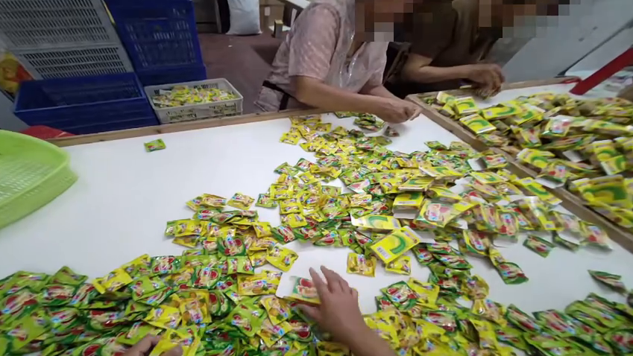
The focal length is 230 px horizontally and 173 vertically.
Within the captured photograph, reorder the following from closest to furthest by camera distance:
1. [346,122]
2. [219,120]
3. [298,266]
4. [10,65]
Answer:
[298,266] < [219,120] < [346,122] < [10,65]

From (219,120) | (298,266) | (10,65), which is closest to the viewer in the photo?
(298,266)

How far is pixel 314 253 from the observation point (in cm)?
50.7

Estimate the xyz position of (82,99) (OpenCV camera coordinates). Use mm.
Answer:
(-1507, -681, 1391)

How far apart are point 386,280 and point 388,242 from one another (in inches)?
4.22

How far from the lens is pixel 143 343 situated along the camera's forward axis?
8.48 inches

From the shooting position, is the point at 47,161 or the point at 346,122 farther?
the point at 346,122

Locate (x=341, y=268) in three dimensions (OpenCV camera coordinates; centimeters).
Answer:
(5.5, 26.1, 49.3)

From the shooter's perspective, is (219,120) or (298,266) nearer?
(298,266)

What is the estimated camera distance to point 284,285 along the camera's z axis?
0.424 m

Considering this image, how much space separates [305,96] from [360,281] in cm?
69.8

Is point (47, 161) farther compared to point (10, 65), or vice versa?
point (10, 65)

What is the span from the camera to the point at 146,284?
1.156ft

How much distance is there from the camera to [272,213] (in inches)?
22.68

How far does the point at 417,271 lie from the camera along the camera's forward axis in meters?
0.536

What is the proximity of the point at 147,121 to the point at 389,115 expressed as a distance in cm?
144.8

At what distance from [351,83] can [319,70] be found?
0.224 metres

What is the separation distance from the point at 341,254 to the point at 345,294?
144 millimetres

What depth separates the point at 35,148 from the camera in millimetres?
514

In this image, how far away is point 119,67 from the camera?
55.43 inches

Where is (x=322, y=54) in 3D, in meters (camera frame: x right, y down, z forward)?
(0.001, -0.451, 0.788)

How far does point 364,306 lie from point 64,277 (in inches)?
24.17

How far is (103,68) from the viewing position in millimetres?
1370
